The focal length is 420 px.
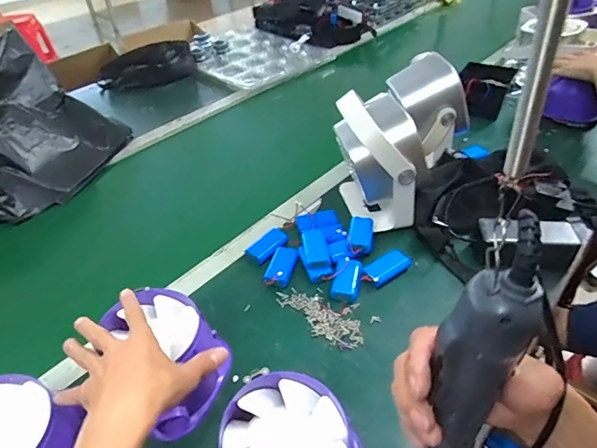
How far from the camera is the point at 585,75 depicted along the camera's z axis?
80.5 centimetres

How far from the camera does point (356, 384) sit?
0.50 meters

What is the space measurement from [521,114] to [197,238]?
1.20 metres

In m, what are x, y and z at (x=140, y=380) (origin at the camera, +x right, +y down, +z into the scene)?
(-0.124, 0.122, 0.322)

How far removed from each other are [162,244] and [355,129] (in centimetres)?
82.4

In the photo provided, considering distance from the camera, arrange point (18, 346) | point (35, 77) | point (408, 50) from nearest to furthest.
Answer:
point (35, 77) → point (18, 346) → point (408, 50)

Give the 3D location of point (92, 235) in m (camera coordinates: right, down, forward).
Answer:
(-0.545, 0.031, 1.080)

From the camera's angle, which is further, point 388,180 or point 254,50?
point 254,50

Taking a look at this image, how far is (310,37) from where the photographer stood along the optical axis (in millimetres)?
1293

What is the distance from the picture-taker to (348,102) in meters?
0.60

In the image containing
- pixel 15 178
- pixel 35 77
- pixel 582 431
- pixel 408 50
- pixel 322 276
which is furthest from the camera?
pixel 408 50

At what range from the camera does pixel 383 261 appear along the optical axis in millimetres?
619

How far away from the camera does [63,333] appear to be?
1.05 meters

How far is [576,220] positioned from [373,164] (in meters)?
0.37

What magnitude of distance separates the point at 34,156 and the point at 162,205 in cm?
44.3

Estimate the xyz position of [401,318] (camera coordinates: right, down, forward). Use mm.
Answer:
(139, 128, 571)

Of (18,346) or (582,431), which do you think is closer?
(582,431)

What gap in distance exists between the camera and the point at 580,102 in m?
0.87

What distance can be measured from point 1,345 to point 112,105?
0.68 m

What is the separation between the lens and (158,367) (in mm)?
336

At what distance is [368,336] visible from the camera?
0.55 m

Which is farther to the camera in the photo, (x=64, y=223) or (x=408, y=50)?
(x=408, y=50)

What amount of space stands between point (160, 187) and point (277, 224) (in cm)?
61.7
